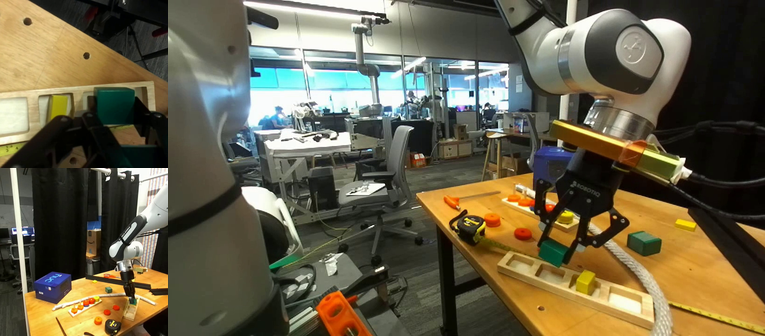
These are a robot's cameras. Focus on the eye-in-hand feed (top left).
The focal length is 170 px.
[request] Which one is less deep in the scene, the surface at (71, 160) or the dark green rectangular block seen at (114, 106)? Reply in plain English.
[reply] Of the surface at (71, 160) and the dark green rectangular block seen at (114, 106), the one in front from the camera's view is the dark green rectangular block seen at (114, 106).
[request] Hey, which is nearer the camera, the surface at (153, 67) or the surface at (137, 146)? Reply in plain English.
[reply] In the comparison between the surface at (153, 67) and the surface at (137, 146), the closer to the camera is the surface at (137, 146).
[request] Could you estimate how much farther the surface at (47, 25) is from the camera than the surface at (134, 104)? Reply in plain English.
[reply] The extra depth of the surface at (47, 25) over the surface at (134, 104) is 0.047 meters.
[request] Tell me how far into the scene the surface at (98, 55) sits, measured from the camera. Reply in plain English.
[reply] The surface at (98, 55) lies at roughly 0.222 meters from the camera.
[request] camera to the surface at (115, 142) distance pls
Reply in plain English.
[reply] The distance from the camera to the surface at (115, 142) comes out to 0.090 meters.
